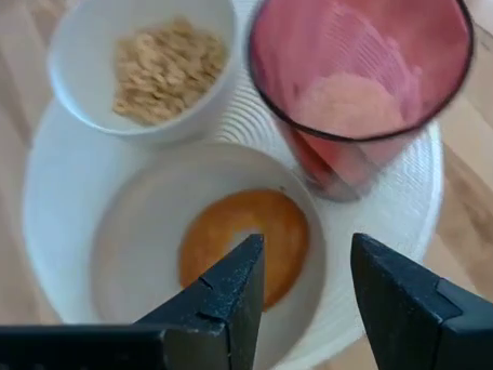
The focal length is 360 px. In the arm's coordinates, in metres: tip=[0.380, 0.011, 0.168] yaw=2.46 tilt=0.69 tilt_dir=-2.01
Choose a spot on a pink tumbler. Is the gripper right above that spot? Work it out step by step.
Pink tumbler: at (398, 42)
Where the gripper would land: (340, 286)
Gap right in the picture ~ 0.040 m
Gap up in the picture ~ 0.113 m
Picture right, in the arm's axes = (cos(yaw), sin(yaw)) = (cos(2.46), sin(2.46)) = (-0.777, 0.630)
Picture up, in the arm's axes = (-sin(yaw), cos(yaw)) = (-0.630, -0.777)
Move = gap right * picture right + gap up * picture up = 0.040 * (-0.777, 0.630) + 0.113 * (-0.630, -0.777) = (-0.102, -0.063) m
Target = tip + move = (0.380, 0.011) + (-0.102, -0.063) = (0.278, -0.052) m
Length of the move = sqrt((-0.102)**2 + (-0.063)**2) = 0.120 m
Lined up (within 0.02 m)? 0.120 >= 0.02, so no
